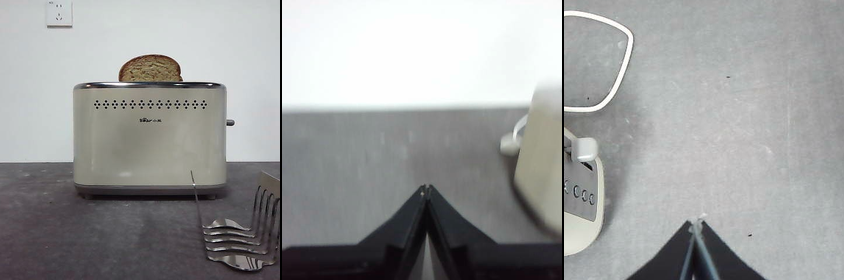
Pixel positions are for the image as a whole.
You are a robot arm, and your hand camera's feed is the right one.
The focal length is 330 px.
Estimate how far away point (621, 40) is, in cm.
56.2
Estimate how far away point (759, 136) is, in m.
0.48
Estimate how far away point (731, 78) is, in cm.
51.9
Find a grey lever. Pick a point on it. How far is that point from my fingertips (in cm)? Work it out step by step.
Where the fingertips would meet: at (700, 227), depth ≈ 13.4 cm
Grey lever: at (582, 148), depth ≈ 35.4 cm
Ahead = object depth - fingertip depth = 35.4 - 13.4 = 22.0 cm
Right of the fingertips ≈ -12.6 cm
Down from the fingertips ≈ -4.3 cm
Total distance = √(ahead² + right² + down²) = √(22.0² + (-12.6)² + (-4.3)²) = 25.7 cm
